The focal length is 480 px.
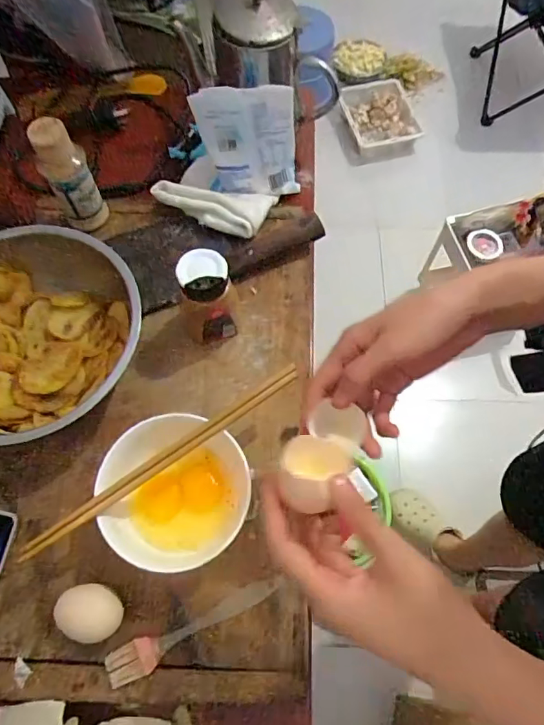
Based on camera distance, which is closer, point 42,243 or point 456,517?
point 42,243

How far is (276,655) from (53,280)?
0.426 m

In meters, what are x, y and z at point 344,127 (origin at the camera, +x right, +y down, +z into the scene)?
(0.249, -0.813, 1.664)

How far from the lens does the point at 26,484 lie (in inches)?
17.83

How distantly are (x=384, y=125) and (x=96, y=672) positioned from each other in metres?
1.783

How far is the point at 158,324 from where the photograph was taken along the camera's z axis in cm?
52.9

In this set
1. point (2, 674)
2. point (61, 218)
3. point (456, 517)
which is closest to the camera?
point (2, 674)

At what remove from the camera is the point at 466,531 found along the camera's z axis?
1147 mm

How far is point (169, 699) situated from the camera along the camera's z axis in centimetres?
39.1

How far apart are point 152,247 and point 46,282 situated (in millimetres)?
126

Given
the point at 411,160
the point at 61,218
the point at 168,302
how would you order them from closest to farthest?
1. the point at 168,302
2. the point at 61,218
3. the point at 411,160

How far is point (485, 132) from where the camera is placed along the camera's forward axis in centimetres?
178.3

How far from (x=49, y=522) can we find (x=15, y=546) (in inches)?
1.27

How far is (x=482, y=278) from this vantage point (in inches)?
12.59

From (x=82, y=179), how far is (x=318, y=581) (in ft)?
1.549

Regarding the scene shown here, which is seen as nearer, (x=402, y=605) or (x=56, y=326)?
(x=402, y=605)

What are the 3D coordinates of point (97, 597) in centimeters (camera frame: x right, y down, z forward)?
(-14.2, 19.2, 39.3)

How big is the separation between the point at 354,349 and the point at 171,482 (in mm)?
220

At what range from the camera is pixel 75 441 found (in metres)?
0.476

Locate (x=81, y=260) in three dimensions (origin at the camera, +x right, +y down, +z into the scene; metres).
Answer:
(-0.202, -0.108, 0.510)

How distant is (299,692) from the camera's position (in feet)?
1.291

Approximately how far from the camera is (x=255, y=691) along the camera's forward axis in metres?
0.396

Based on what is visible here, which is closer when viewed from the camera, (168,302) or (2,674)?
(2,674)
